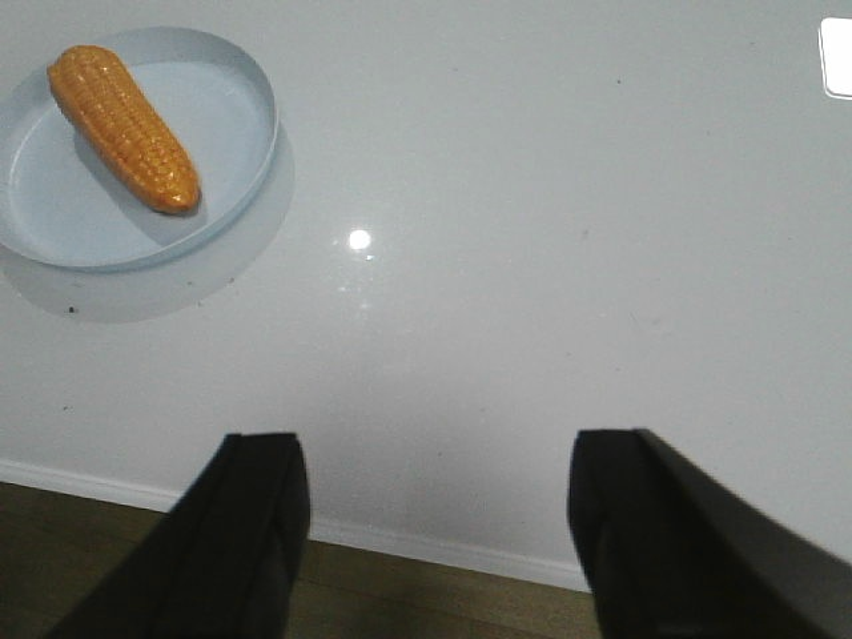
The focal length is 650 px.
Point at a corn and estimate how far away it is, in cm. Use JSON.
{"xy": [96, 92], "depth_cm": 38.4}
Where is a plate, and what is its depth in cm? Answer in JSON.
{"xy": [69, 216], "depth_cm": 39.3}
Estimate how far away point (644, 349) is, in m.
0.34
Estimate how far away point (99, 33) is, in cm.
47.0
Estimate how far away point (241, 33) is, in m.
0.46
